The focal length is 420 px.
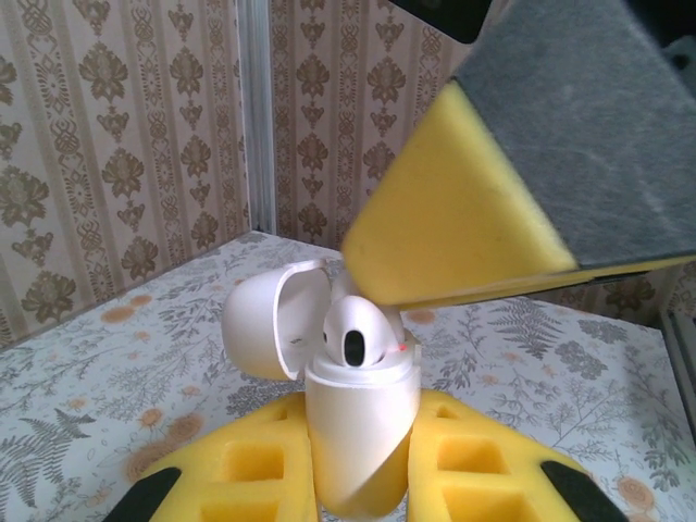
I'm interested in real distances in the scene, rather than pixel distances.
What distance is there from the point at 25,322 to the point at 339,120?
0.56 m

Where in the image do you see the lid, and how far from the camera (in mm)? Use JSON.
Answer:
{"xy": [266, 326], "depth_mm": 71}

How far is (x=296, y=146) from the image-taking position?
0.82m

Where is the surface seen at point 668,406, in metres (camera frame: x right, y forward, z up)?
(0.338, 0.448, -0.154)

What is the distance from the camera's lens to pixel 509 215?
0.06 meters

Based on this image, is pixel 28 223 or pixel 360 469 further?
pixel 28 223

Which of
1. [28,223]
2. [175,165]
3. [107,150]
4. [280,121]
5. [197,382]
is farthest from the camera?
[280,121]

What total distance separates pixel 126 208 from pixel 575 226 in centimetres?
68.6

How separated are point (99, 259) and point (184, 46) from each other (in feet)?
1.16

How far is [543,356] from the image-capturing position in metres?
0.52

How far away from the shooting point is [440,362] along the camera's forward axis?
0.50 m

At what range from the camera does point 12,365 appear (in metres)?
0.47

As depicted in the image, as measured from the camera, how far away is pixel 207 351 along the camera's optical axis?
0.50m

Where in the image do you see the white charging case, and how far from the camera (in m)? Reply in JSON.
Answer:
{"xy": [361, 446], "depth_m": 0.069}

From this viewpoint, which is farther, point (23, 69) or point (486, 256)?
point (23, 69)

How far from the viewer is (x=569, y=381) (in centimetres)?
48.0

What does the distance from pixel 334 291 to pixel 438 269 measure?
2.3 cm

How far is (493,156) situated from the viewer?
6.4 centimetres

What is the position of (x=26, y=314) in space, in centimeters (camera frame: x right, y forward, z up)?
(-41.7, 53.7, -6.8)
